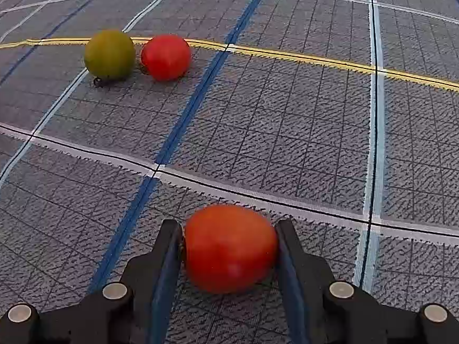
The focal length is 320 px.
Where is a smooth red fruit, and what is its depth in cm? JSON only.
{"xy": [231, 248], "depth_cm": 9.6}
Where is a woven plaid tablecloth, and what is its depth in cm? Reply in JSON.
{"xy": [412, 115], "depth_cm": 16.2}
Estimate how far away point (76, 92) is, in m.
0.21
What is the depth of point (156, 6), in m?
0.29
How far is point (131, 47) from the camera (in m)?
0.20
